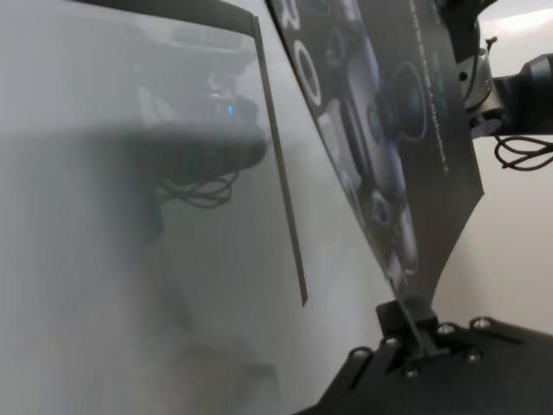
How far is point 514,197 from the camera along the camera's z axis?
1.25 meters

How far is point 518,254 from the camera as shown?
1237 millimetres
